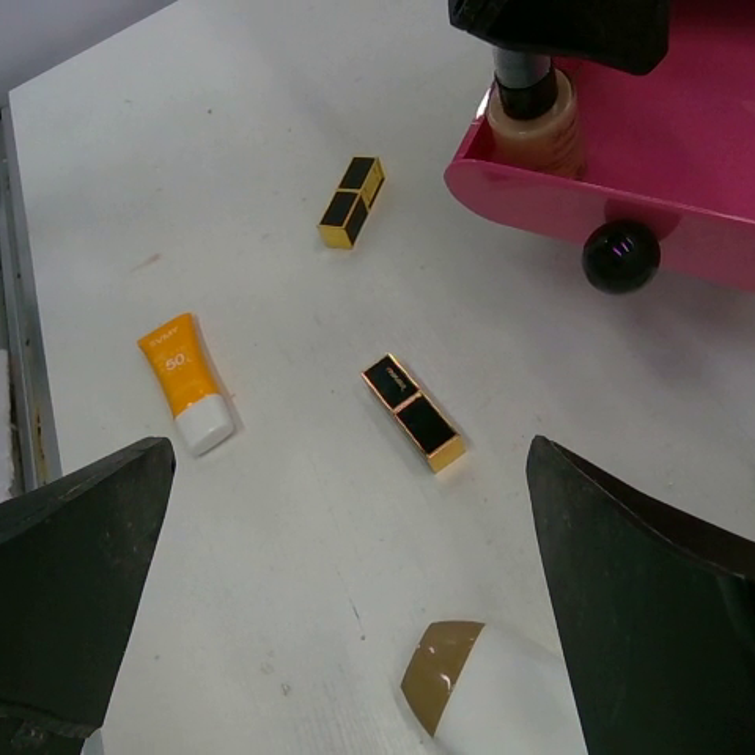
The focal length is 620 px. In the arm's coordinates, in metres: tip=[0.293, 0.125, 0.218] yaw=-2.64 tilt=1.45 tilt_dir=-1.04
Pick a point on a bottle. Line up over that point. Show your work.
Bottle: at (534, 98)
Spot straight below the gripper: (449, 616)
Gap right in the image ≈ 0.066 m
Gap up in the image ≈ 0.164 m
Image right, in the arm's axes = (cos(yaw), sin(yaw)) = (cos(-2.64), sin(-2.64)) = (-0.877, -0.481)
Image up, in the arm's axes = (-sin(yaw), cos(yaw)) = (0.481, -0.877)
Move = gap right · image right + gap up · image up = 0.066 · (-0.877, -0.481) + 0.164 · (0.481, -0.877) = (0.021, -0.176) m
Goal = tip + move = (0.293, 0.125) + (0.021, -0.176) = (0.314, -0.051) m
Distance to move = √(0.021² + (-0.176)²) = 0.177 m
Lined up already (within 0.02 m)? 0.177 ≥ 0.02, so no
